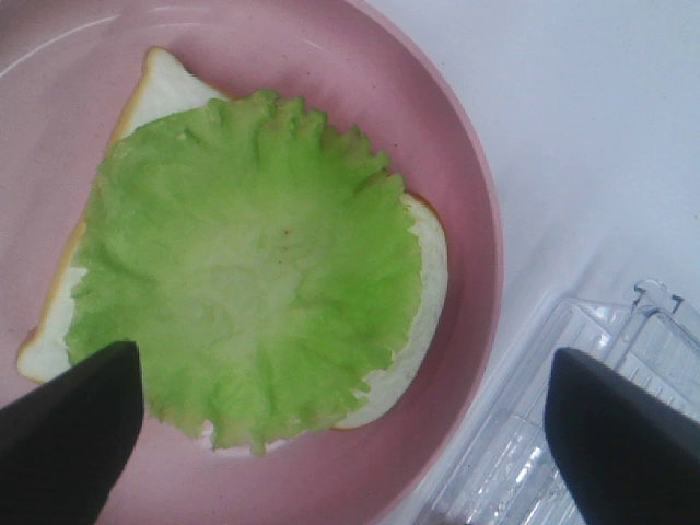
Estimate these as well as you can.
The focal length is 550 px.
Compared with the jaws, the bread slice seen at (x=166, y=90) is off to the left.
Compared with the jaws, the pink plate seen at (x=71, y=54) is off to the left.
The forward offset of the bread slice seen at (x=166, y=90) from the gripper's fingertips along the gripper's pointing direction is 72 mm.
